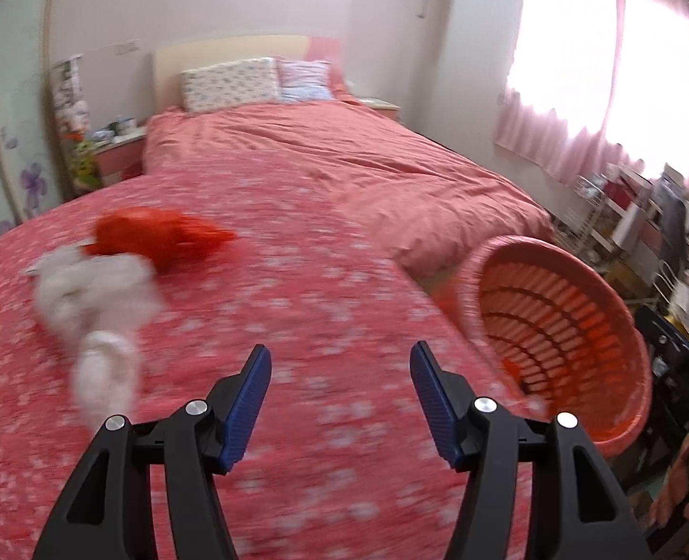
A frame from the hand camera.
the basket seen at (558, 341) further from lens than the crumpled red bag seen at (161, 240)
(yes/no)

yes

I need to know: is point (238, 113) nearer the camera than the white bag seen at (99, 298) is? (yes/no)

no

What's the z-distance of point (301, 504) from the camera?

11.4 cm

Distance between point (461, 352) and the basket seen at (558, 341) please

30.0 cm

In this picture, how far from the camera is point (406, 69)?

242.1 cm

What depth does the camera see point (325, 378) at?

16.9 cm

